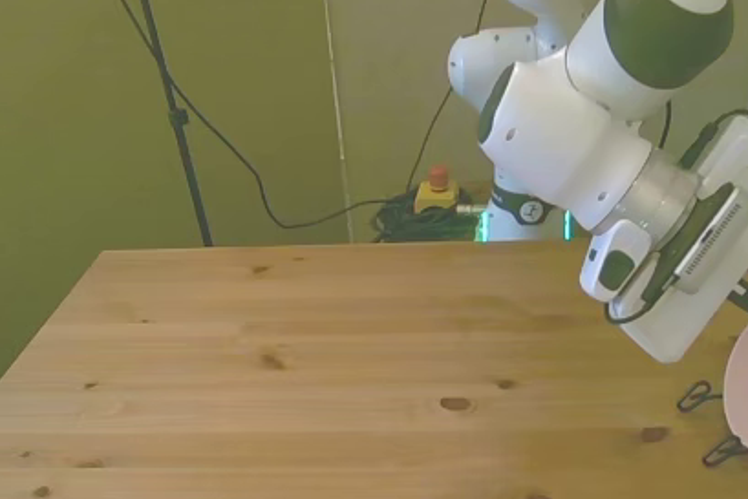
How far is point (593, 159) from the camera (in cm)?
55.7
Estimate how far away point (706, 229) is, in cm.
58.5
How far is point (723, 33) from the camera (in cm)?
52.5
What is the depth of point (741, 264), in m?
0.584
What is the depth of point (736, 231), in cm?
58.1
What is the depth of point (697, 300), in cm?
59.1
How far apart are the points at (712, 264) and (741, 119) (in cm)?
11.8
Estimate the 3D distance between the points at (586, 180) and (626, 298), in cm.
10.3
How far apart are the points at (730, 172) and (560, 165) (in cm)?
13.8
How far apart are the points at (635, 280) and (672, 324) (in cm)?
5.1
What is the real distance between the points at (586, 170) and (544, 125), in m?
0.048
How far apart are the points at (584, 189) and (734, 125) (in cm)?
13.6
